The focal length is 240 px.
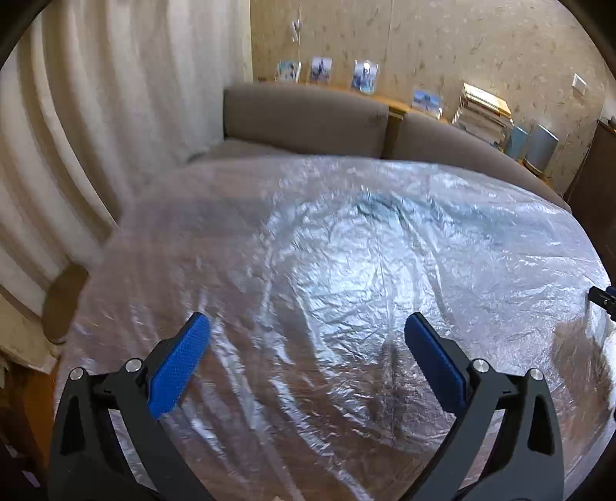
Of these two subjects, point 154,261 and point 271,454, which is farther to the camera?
point 154,261

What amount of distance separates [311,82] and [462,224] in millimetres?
1285

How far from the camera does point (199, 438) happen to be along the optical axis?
8.6 cm

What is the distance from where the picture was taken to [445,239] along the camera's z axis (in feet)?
0.565

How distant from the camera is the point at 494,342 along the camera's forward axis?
0.381ft

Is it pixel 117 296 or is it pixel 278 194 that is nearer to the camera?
pixel 117 296

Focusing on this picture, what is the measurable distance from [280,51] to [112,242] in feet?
4.970

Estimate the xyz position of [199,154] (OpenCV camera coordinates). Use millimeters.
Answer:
(-627, -574, 1214)

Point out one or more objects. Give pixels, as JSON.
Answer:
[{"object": "curtain", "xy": [96, 115]}]

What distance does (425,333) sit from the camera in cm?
8.9

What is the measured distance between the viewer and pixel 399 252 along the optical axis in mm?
165

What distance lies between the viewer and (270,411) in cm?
10.0

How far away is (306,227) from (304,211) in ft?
0.058

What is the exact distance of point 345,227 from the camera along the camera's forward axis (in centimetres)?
17.9

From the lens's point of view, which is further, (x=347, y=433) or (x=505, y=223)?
(x=505, y=223)

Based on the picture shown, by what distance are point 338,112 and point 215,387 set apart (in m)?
1.091

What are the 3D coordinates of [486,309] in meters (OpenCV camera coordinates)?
(0.132, 0.042, 0.132)

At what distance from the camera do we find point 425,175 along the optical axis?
0.752 feet
